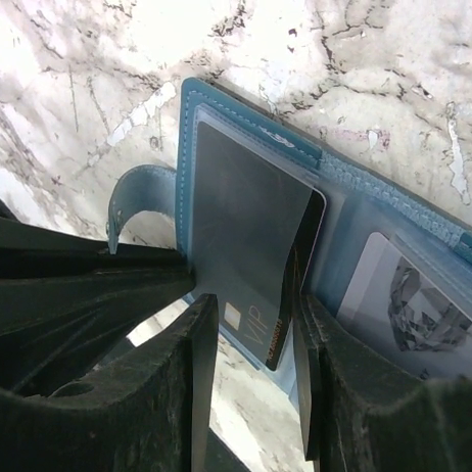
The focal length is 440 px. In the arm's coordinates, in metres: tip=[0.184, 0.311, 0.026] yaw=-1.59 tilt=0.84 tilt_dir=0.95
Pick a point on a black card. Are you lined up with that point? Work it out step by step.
Black card: at (256, 208)
Going straight down, the gripper lands at: (274, 292)
Offset right in the picture ≈ -0.008 m
Offset up in the picture ≈ 0.030 m
Picture right, in the arm's axes = (cos(yaw), sin(yaw)) = (cos(-1.59), sin(-1.59)) = (-0.019, -1.000)
Picture up, in the arm's axes = (-sin(yaw), cos(yaw)) = (1.000, -0.019)
Move = offset right · picture right + offset up · picture up = -0.008 · (-0.019, -1.000) + 0.030 · (1.000, -0.019) = (0.030, 0.007) m
New position = tip + move = (0.184, 0.311) + (0.030, 0.007) = (0.214, 0.318) m
Length of the move = √(0.030² + 0.007²) = 0.031 m
Lined up (within 0.02 m)? 0.031 ≥ 0.02, so no
